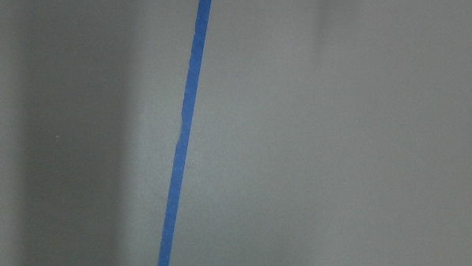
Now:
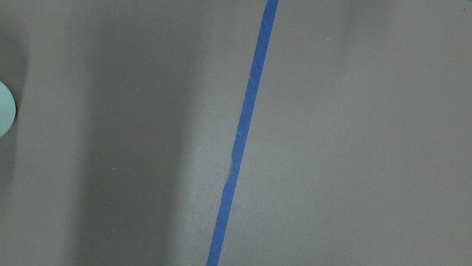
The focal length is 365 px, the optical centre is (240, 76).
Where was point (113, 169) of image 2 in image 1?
[56, 137]
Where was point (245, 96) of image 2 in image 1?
[191, 53]
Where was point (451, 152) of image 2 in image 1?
[397, 97]
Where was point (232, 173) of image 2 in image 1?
[183, 133]
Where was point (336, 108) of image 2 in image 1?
[284, 60]
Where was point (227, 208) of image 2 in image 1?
[180, 168]
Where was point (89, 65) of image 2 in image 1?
[19, 28]
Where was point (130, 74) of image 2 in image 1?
[65, 36]
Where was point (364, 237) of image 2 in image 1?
[318, 185]
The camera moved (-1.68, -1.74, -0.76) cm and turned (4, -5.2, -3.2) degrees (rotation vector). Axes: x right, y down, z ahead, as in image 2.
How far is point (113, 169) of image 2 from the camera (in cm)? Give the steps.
Same point in image 1: (56, 137)
Lens distortion: small
With the camera's turn undone = (56, 137) rotated by (-4, 5.2, 3.2) degrees = (90, 151)
Parallax in x = 90 - 113 = -23 px
Pixels from centre = 90 - 240 = -150 px
Depth = (focal length * move right - pixels from centre * move ahead) / parallax = (365 * (-1.68) - (-150) * (-0.76)) / (-23) = (-613.2 - 114) / (-23) = -727.2 / (-23) = 31.6 cm
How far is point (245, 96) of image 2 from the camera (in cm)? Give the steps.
Same point in image 1: (191, 53)
Lens distortion: small
With the camera's turn undone = (191, 53) rotated by (-4, 5.2, 3.2) degrees = (225, 77)
Parallax in x = 225 - 245 = -20 px
Pixels from centre = 225 - 240 = -15 px
Depth = (focal length * move right - pixels from centre * move ahead) / parallax = (365 * (-1.68) - (-15) * (-0.76)) / (-20) = (-613.2 - 11.4) / (-20) = -624.6 / (-20) = 31.2 cm
